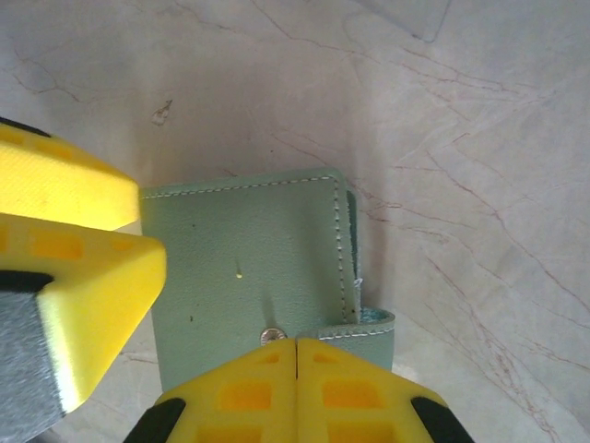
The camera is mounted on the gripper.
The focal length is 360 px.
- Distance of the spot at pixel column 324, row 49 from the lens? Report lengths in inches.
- 4.5 in
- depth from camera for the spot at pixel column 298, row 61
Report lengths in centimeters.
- 11.8 cm
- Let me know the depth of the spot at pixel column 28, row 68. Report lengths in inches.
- 5.7 in
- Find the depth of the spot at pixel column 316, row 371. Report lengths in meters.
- 0.073 m
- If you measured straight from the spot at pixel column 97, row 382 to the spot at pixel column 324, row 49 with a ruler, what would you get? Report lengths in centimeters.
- 11.2 cm
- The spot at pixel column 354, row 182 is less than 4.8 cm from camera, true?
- no
